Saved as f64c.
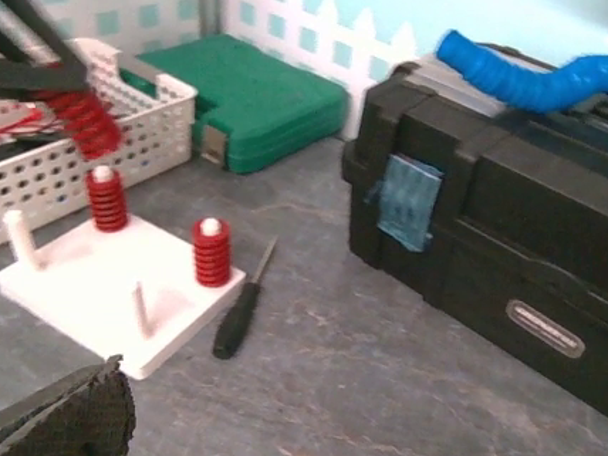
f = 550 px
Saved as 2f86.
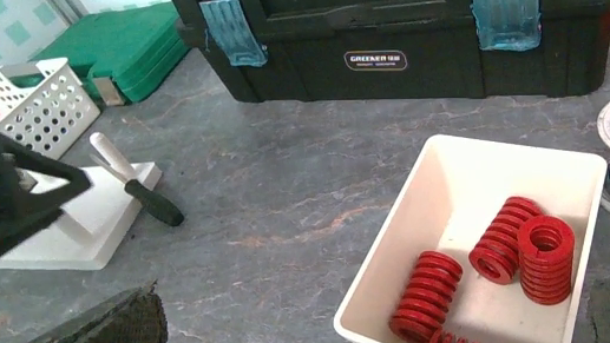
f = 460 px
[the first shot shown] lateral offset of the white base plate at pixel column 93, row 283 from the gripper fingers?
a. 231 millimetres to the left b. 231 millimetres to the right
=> a. 231 millimetres to the left
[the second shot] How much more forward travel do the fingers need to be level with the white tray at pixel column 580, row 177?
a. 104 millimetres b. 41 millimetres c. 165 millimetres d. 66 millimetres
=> c. 165 millimetres
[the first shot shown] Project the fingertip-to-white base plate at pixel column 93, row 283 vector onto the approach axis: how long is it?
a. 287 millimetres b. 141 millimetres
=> a. 287 millimetres
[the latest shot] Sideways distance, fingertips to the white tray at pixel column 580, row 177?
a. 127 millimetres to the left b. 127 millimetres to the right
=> b. 127 millimetres to the right
